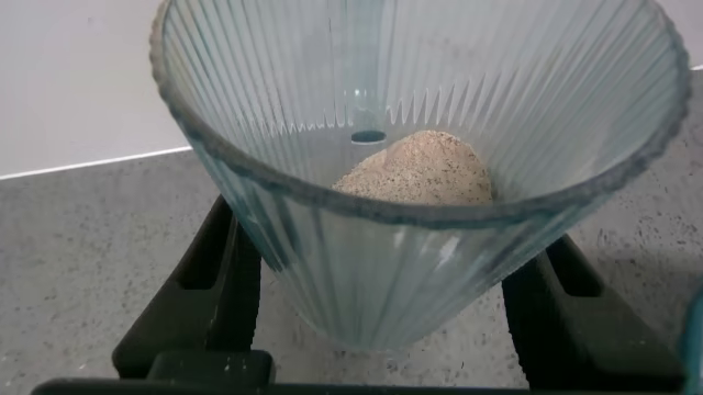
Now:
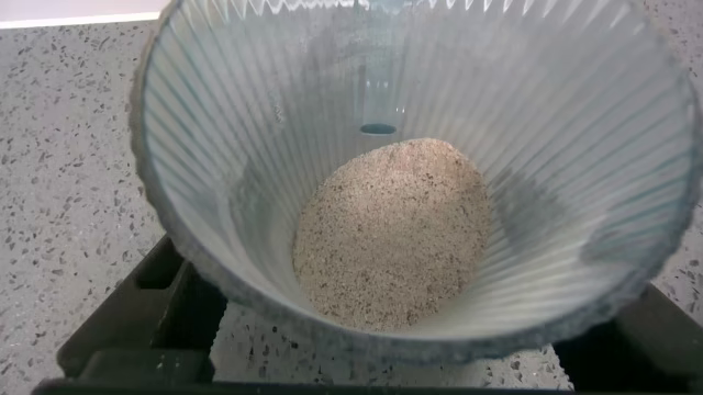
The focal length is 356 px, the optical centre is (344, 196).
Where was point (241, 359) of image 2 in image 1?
[289, 339]
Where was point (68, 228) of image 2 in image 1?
hidden
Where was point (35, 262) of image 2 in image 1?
hidden
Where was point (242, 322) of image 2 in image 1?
[288, 319]
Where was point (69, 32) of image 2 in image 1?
[171, 157]
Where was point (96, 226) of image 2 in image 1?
hidden
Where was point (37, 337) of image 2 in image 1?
hidden
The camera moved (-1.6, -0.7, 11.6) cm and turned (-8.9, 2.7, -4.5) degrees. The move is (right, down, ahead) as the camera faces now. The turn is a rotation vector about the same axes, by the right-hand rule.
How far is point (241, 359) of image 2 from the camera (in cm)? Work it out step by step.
Match in image 1: (289, 339)
Lens distortion: small
Without the rotation = (289, 339) rotated by (8.9, -2.7, 4.5) degrees = (266, 274)
Shift in y = 274 - 359 = -85 px
Pixels from centre = 274 - 196 = 78 px
Depth = (focal length * move down - pixels from centre * move ahead) / shift = (356 * (-0.7) - 78 * 11.6) / (-85) = (-249.2 - 904.8) / (-85) = -1154 / (-85) = 13.6 cm
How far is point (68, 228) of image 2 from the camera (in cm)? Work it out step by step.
Match in image 1: hidden, so can't triangulate
Depth by eye: about 15.6 cm
